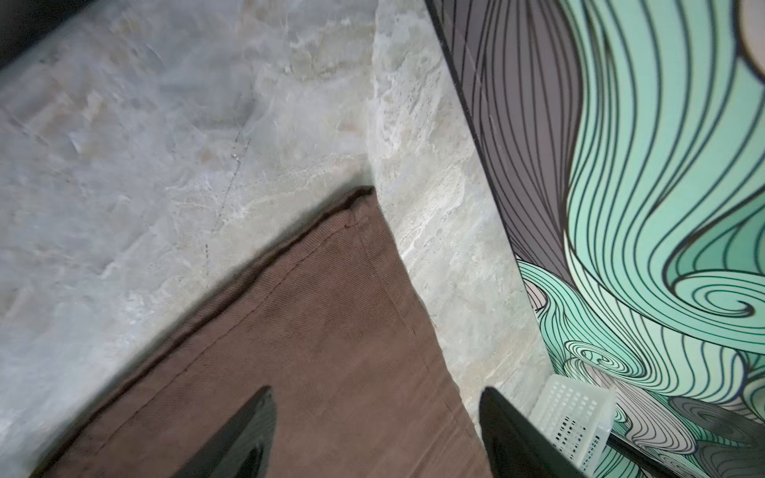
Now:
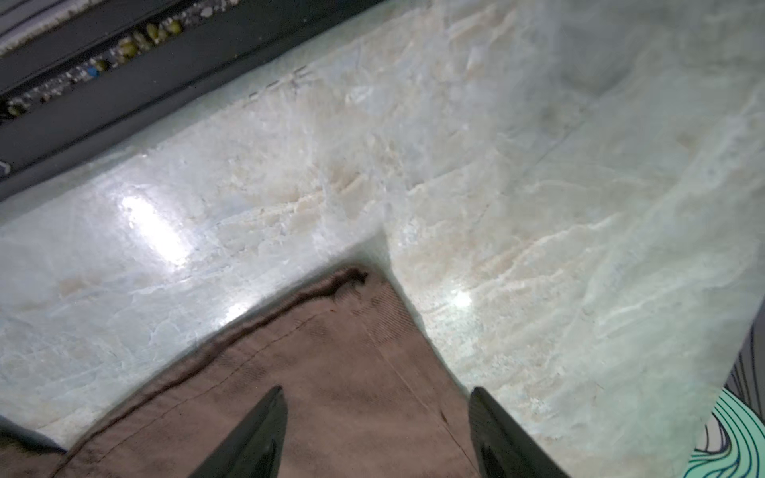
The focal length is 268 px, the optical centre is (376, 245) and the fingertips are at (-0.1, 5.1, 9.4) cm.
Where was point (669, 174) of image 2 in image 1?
[355, 153]
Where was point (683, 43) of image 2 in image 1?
[287, 66]
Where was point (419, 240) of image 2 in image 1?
[154, 307]
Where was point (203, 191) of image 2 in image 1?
out of view
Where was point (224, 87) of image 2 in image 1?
out of view
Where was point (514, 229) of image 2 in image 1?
[252, 250]
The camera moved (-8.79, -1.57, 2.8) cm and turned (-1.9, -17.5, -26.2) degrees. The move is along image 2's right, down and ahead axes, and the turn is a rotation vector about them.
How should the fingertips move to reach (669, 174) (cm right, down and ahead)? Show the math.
Match in image 1: (355, 153)
Lens distortion: small
With the camera's turn undone = (355, 153) rotated by (1.9, 17.5, 26.2) degrees = (484, 158)
Disparity in x = 484 - 669 = -185 px
Pixels from centre = 484 - 376 = 108 px
Depth = (focal length × move right - pixels from centre × move ahead) / disparity = (268 × (-8.79) - 108 × 2.8) / (-185) = (-2355.72 - 302.4) / (-185) = -2658.12 / (-185) = 14.4 cm
Right of the camera ≈ 15.8 cm
Down from the camera ≈ -3.6 cm
From the fingertips = (right, down, depth) - fingertips = (15.8, -3.6, 14.4) - (-0.1, 5.1, 9.4) = (15.9, -8.7, 5.0) cm
Between the fingers? no
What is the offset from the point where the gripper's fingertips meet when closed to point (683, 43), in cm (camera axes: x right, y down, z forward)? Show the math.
Match in image 1: (287, 66)
Lens distortion: small
With the camera's turn undone = (287, 66) rotated by (1.9, 17.5, 26.2) degrees = (458, 51)
Disparity in x = 458 - 683 = -225 px
Pixels from centre = 458 - 376 = 82 px
Depth = (focal length × move right - pixels from centre × move ahead) / disparity = (268 × (-8.79) - 82 × 2.8) / (-225) = (-2355.72 - 229.6) / (-225) = -2585.32 / (-225) = 11.5 cm
Right of the camera ≈ 13.2 cm
Down from the camera ≈ -8.1 cm
From the fingertips = (right, down, depth) - fingertips = (13.2, -8.1, 11.5) - (-0.1, 5.1, 9.4) = (13.3, -13.2, 2.1) cm
Between the fingers? no
